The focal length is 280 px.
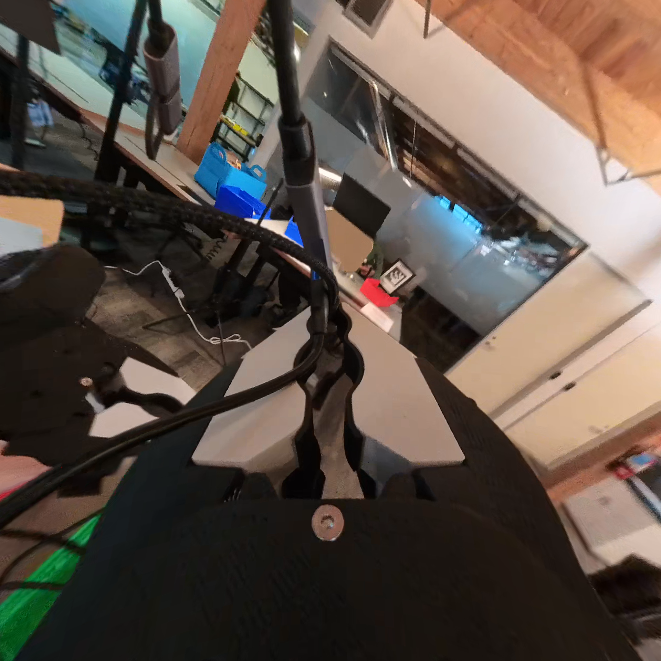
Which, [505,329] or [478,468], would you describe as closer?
[478,468]

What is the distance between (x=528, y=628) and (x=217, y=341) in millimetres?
2200

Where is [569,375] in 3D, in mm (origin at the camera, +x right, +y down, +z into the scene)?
(3088, 580, 3582)

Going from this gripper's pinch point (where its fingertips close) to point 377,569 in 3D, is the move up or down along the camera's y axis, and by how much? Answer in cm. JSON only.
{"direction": "down", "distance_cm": 5.2}

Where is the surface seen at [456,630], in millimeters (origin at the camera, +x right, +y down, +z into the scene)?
(18, 42, 39)

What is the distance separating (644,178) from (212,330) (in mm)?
4361

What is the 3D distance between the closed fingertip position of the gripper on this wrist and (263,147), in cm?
422.7

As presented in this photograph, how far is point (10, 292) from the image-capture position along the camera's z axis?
0.348 ft

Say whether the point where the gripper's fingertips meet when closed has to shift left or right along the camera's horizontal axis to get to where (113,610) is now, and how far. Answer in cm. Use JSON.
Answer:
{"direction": "left", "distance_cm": 3.2}

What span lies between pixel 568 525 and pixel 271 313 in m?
4.090

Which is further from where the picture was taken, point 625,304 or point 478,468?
point 625,304

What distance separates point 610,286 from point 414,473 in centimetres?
451.9

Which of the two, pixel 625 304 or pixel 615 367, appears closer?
pixel 625 304

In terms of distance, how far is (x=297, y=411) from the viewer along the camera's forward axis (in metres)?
0.076

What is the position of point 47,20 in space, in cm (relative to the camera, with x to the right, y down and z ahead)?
(-49.4, -54.2, 48.4)

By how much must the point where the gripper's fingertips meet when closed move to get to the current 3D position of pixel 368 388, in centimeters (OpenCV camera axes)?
(1.2, 3.1, -6.9)

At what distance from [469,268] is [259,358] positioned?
12.967ft

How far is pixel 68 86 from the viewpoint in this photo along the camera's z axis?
1857mm

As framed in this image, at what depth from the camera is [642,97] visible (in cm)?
249.7

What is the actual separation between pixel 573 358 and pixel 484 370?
1001 millimetres

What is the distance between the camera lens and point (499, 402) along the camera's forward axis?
4.009 metres

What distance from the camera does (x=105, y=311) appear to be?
1689 mm

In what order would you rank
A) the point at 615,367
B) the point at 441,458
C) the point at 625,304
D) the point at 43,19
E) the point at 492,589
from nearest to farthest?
the point at 492,589 < the point at 441,458 < the point at 43,19 < the point at 625,304 < the point at 615,367

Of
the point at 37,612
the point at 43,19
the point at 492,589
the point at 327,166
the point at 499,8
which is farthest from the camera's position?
the point at 499,8

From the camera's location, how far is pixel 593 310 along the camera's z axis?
332.5 cm

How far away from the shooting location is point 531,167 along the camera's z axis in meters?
2.994

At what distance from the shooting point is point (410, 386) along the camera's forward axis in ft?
0.276
